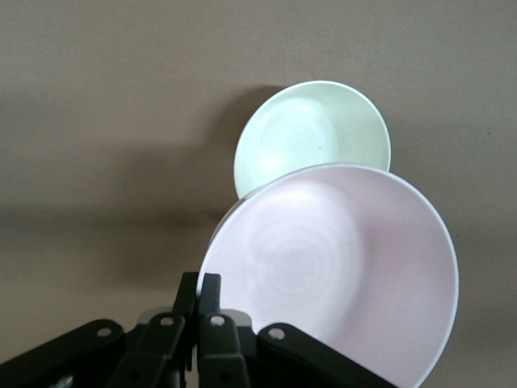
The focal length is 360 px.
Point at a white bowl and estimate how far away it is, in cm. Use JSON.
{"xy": [336, 252], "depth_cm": 17.8}
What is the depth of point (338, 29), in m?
0.280
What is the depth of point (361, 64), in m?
0.290
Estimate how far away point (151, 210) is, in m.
0.285
